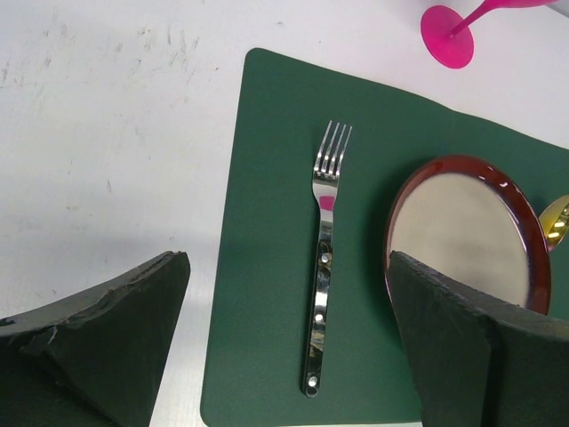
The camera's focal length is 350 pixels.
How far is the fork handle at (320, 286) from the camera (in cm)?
26.3
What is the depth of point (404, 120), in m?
0.34
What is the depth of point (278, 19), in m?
0.31
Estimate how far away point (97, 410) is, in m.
0.08
